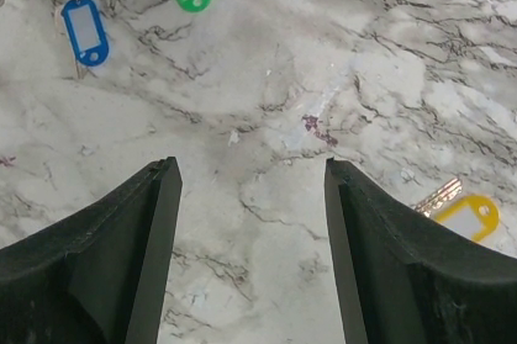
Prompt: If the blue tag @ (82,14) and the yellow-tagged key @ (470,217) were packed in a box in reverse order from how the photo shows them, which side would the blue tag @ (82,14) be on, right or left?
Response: right

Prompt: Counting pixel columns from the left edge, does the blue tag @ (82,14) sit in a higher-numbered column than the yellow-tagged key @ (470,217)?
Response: no

